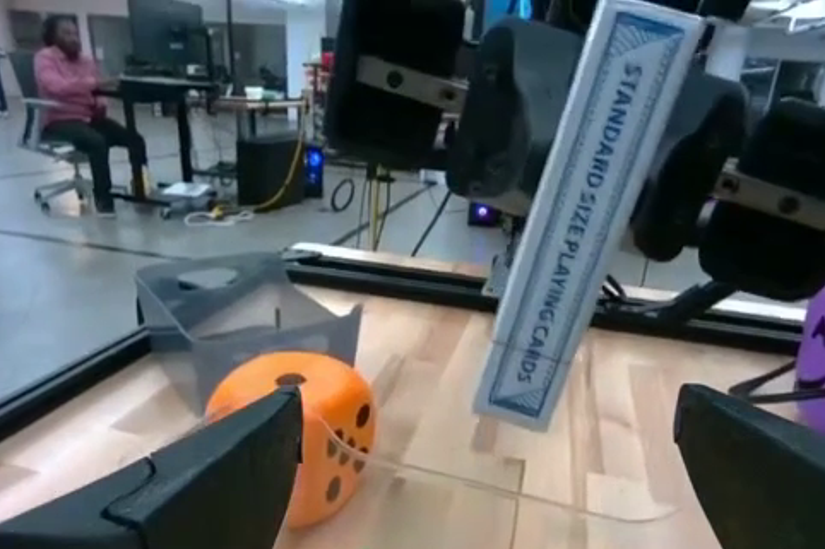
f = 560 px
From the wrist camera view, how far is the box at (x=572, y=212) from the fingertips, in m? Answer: 0.043
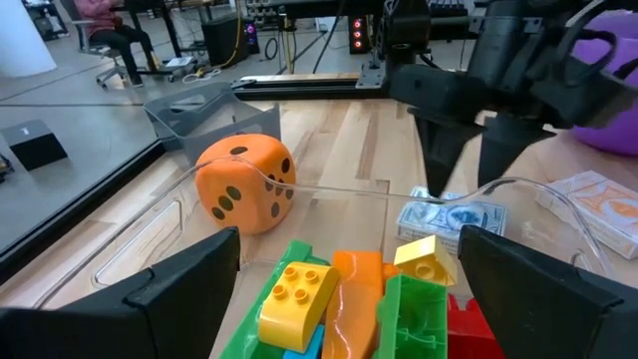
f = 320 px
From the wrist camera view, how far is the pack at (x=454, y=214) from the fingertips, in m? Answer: 0.235
